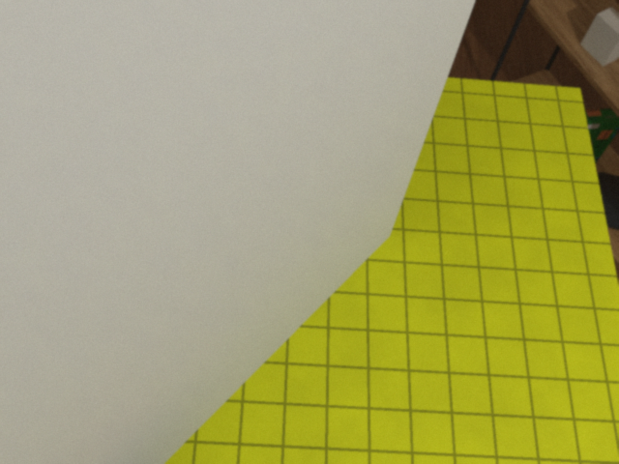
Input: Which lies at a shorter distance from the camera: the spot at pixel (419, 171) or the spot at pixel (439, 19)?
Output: the spot at pixel (439, 19)
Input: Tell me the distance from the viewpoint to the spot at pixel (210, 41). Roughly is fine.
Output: 278 mm
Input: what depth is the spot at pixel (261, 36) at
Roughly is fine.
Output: 305 mm
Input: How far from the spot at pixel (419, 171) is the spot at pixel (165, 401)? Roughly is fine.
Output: 389 mm
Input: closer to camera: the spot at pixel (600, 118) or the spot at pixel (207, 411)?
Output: the spot at pixel (207, 411)
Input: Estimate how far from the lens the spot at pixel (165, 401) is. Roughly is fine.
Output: 520 mm
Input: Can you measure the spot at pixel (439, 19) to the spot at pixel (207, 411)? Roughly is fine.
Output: 360 mm
